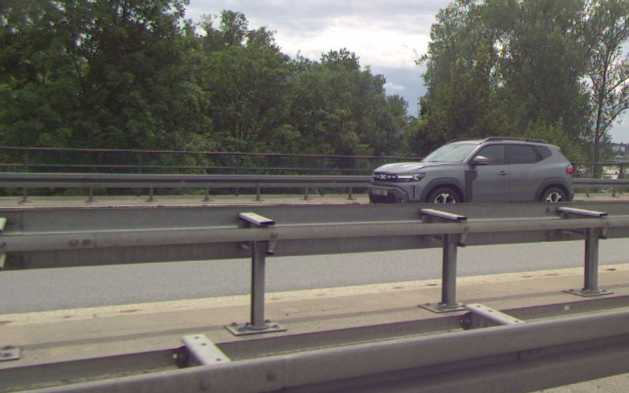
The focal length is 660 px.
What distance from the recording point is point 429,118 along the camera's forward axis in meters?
34.0

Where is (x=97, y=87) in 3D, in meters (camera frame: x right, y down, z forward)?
(-7.77, -3.86, 25.34)

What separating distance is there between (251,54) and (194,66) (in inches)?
484

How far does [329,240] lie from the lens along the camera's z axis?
4415 millimetres

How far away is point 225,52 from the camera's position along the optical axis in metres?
35.9

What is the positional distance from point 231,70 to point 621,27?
186ft

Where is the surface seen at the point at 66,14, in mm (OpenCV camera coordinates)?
(-7894, -5675, 22450)

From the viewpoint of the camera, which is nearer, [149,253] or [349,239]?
[149,253]

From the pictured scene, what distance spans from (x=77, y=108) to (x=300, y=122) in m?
17.4

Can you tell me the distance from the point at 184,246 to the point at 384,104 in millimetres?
57490

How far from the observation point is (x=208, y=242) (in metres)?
4.17

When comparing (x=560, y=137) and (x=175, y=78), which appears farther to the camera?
(x=560, y=137)

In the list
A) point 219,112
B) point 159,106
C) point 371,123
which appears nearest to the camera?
point 159,106

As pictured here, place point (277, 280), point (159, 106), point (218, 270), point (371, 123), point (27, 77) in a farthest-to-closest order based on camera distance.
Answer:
point (371, 123) → point (27, 77) → point (159, 106) → point (218, 270) → point (277, 280)

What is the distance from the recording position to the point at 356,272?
5.86 meters

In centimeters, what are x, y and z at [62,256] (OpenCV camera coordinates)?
(-136, 31, 388)

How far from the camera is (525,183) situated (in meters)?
12.4

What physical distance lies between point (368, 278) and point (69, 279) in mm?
2478

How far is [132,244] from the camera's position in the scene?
3971mm

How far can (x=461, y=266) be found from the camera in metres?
6.37

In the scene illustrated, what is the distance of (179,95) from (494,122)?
17.2 meters

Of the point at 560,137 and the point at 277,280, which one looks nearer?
the point at 277,280

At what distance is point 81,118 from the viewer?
71.7 feet
